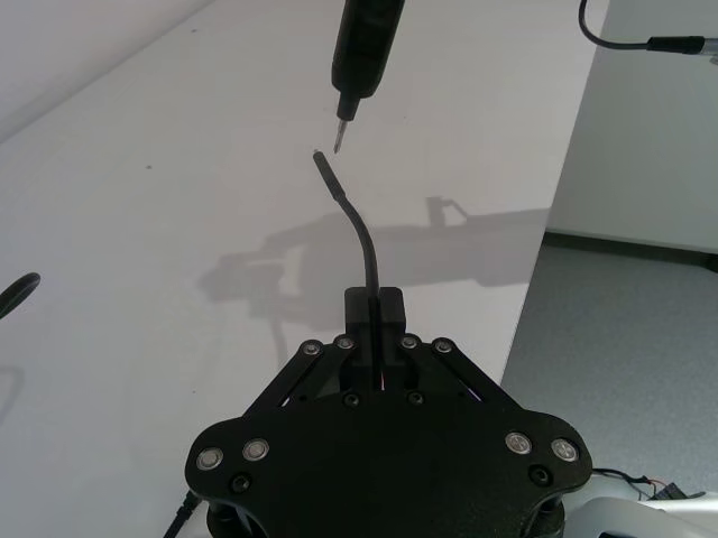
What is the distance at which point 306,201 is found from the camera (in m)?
0.348

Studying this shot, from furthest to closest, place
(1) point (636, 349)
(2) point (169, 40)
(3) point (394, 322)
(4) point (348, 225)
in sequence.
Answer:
(1) point (636, 349) → (2) point (169, 40) → (4) point (348, 225) → (3) point (394, 322)

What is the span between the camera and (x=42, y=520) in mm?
218

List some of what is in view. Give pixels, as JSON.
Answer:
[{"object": "cable", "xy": [367, 243]}]

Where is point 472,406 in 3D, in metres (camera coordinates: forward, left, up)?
(0.110, -0.028, -0.033)

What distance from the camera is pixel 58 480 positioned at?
0.754 feet

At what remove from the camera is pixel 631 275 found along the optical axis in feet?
3.880

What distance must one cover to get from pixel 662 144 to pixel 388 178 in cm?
90.8

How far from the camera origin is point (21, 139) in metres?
0.440

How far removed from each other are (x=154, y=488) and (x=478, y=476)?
19.6cm

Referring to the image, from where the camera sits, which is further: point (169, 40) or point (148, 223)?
point (169, 40)

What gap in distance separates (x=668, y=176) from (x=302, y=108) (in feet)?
3.174

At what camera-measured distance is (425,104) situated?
0.418 metres

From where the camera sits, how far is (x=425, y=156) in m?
0.369

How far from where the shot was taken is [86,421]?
0.814ft

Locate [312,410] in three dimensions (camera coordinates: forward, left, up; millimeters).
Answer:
(110, 12, -34)

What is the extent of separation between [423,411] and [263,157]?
326mm

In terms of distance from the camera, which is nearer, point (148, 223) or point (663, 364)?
point (148, 223)
